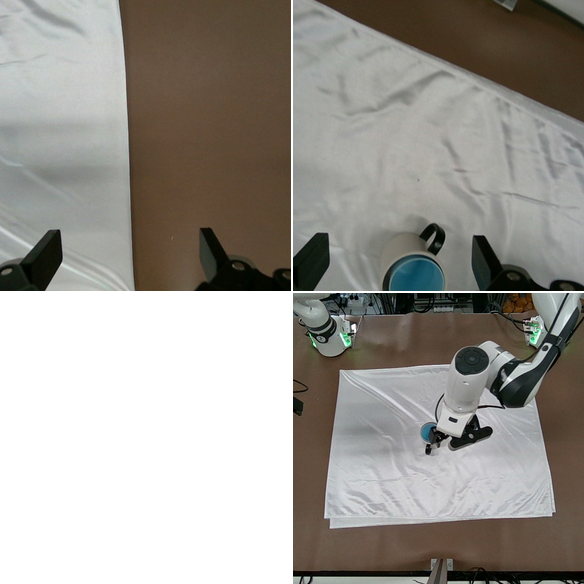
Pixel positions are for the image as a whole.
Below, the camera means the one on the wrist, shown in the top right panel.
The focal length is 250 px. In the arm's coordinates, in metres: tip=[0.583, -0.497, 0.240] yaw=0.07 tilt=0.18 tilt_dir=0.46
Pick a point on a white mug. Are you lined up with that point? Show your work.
White mug: at (403, 247)
Where the gripper would land: (386, 188)
Error right in the image ≈ 0.021 m
Error up in the image ≈ -0.077 m
Image right, in the arm's axes = (cos(yaw), sin(yaw)) = (cos(0.07), sin(0.07)) = (0.998, 0.070)
Image up, in the arm's axes = (-sin(yaw), cos(yaw)) = (-0.070, 0.998)
Move = error right × image right + error up × image up = 0.021 × (0.998, 0.070) + (-0.077) × (-0.070, 0.998) = (0.026, -0.075) m
Target = tip + move = (0.583, -0.497) + (0.026, -0.075) = (0.609, -0.572) m
Distance to move = √(0.026² + (-0.075)²) = 0.079 m
Lined up (within 0.02 m)? 0.079 ≥ 0.02, so no
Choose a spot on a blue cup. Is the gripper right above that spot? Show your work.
Blue cup: at (416, 283)
Where the gripper would land: (386, 188)
Error right in the image ≈ 0.036 m
Error up in the image ≈ -0.120 m
Image right, in the arm's axes = (cos(yaw), sin(yaw)) = (cos(0.07), sin(0.07)) = (0.998, 0.070)
Image up, in the arm's axes = (-sin(yaw), cos(yaw)) = (-0.070, 0.998)
Move = error right × image right + error up × image up = 0.036 × (0.998, 0.070) + (-0.120) × (-0.070, 0.998) = (0.044, -0.117) m
Target = tip + move = (0.583, -0.497) + (0.044, -0.117) = (0.627, -0.614) m
Distance to move = √(0.044² + (-0.117)²) = 0.125 m
Lined up (within 0.02 m)? 0.125 ≥ 0.02, so no
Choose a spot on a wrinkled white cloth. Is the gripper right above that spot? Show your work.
Wrinkled white cloth: at (370, 126)
Where the gripper would land: (386, 188)
Error right in the image ≈ -0.022 m
Error up in the image ≈ 0.103 m
Image right, in the arm's axes = (cos(yaw), sin(yaw)) = (cos(0.07), sin(0.07)) = (0.998, 0.070)
Image up, in the arm's axes = (-sin(yaw), cos(yaw)) = (-0.070, 0.998)
Move = error right × image right + error up × image up = -0.022 × (0.998, 0.070) + 0.103 × (-0.070, 0.998) = (-0.029, 0.101) m
Target = tip + move = (0.583, -0.497) + (-0.029, 0.101) = (0.554, -0.396) m
Distance to move = √((-0.029)² + 0.101²) = 0.105 m
Lined up (within 0.02 m)? 0.105 ≥ 0.02, so no
